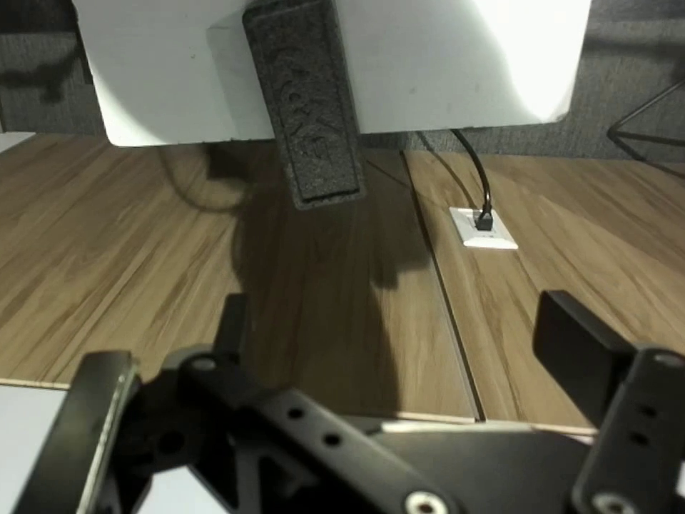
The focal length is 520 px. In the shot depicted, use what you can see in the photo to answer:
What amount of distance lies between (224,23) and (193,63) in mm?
32

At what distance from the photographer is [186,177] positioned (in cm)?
108.3

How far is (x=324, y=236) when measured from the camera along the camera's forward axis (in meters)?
0.86

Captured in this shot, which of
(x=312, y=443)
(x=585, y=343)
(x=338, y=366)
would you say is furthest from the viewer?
(x=338, y=366)

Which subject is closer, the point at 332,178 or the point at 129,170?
the point at 332,178

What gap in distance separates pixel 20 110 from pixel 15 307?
0.93m

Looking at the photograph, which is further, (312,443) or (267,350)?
(267,350)

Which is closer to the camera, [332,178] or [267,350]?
[332,178]

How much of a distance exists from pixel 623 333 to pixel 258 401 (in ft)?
2.21

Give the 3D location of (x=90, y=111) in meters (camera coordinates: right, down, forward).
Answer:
(-0.662, -0.383, 1.333)

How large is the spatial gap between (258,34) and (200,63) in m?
0.05

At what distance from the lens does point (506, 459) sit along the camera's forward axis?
9.2 cm

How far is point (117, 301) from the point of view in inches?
26.63

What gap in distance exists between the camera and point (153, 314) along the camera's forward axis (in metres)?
0.65

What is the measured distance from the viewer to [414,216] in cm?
94.2

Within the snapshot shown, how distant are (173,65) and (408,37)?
148 mm

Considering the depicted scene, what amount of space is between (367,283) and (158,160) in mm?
680

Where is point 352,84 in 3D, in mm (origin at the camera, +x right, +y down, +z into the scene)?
(6, -108, 329)

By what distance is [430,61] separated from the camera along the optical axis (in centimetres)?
31.8

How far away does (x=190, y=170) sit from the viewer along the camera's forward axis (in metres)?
1.12

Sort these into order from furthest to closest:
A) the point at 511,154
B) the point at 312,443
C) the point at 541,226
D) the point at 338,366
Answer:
the point at 511,154, the point at 541,226, the point at 338,366, the point at 312,443

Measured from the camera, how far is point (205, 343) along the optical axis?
60.7cm

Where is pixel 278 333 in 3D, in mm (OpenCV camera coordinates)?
(-78, 92, 629)
